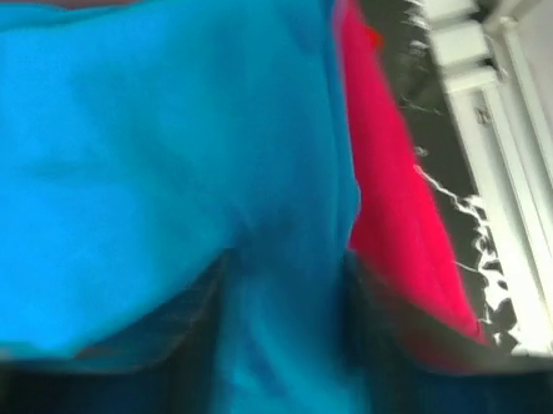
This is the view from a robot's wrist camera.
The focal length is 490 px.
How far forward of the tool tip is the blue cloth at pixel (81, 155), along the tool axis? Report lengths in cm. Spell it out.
three centimetres
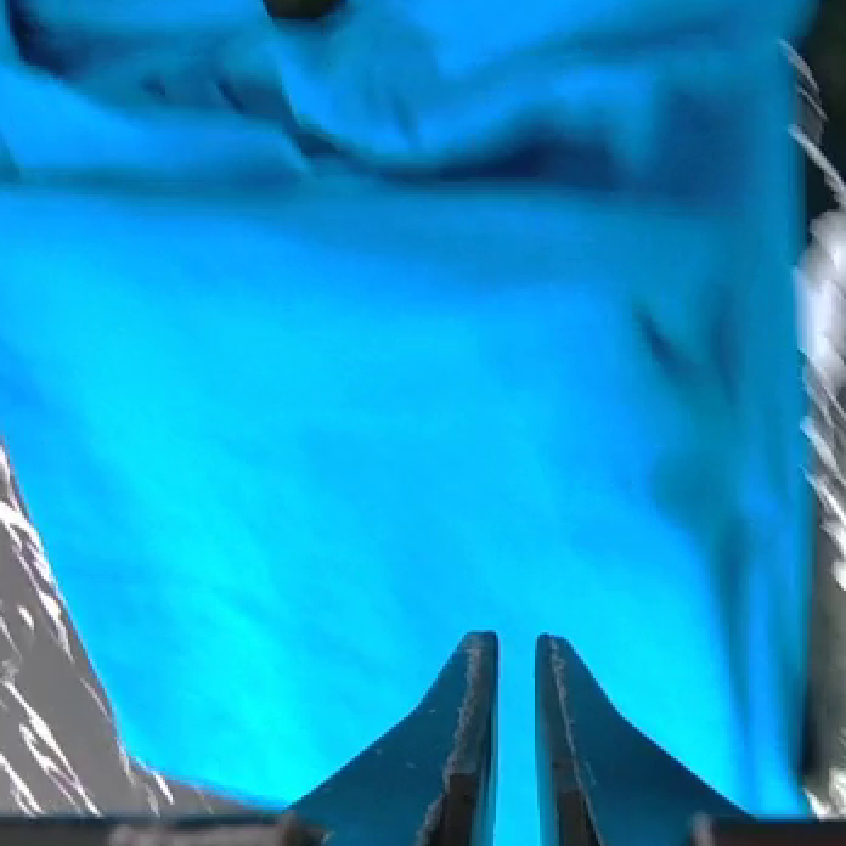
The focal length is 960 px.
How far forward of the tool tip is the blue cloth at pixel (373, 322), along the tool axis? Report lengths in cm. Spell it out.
six centimetres
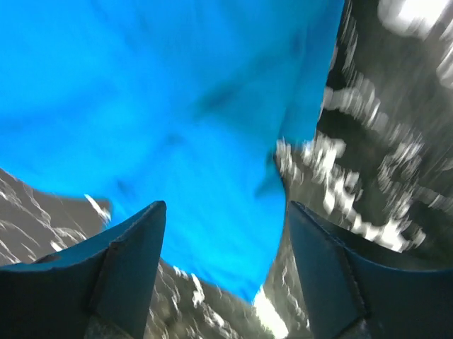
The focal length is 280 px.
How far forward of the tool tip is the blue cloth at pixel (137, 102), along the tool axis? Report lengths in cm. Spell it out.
nine centimetres
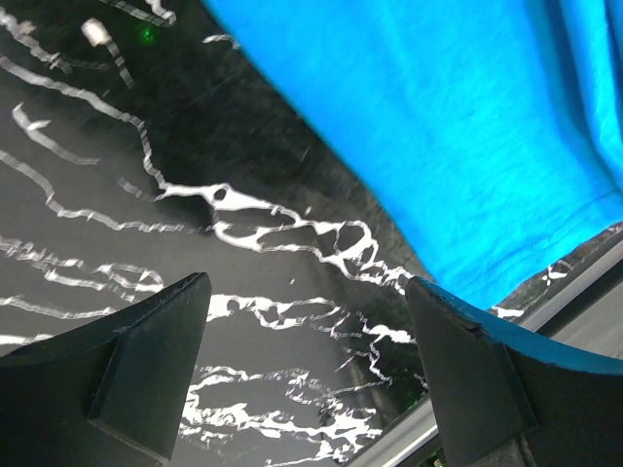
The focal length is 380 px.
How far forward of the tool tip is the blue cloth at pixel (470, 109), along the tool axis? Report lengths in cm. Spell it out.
six centimetres
